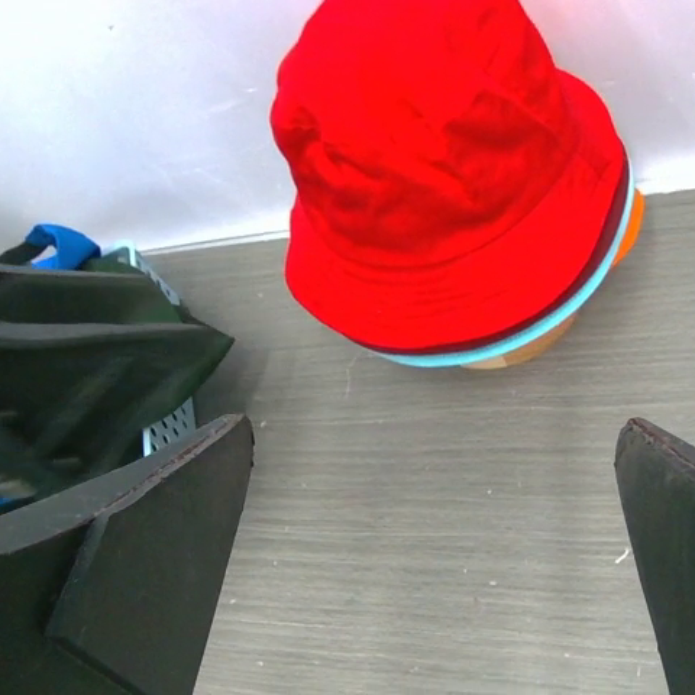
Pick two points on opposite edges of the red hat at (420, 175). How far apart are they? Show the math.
Actual size ≈ 20.3 cm
Endpoints: (293, 175), (623, 175)
Size in the image = 623 − 293 = 330 px
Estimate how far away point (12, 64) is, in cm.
52.2
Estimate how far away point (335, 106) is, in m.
0.306
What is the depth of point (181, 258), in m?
0.694
